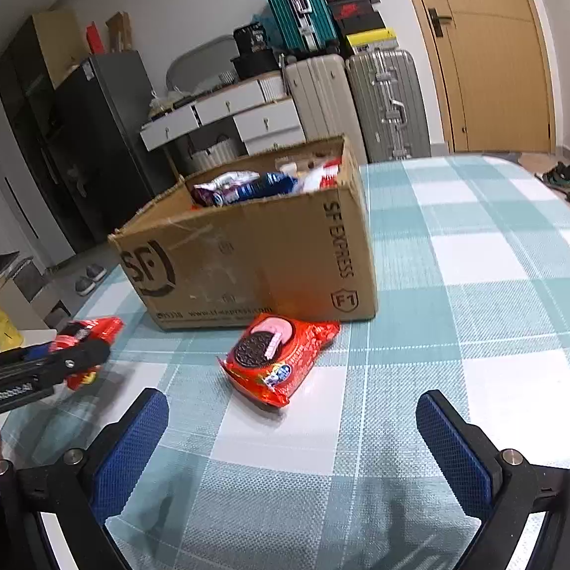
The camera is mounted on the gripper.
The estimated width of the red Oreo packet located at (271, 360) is 0.053 m.
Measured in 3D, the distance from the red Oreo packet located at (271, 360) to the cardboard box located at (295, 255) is 0.070 m.
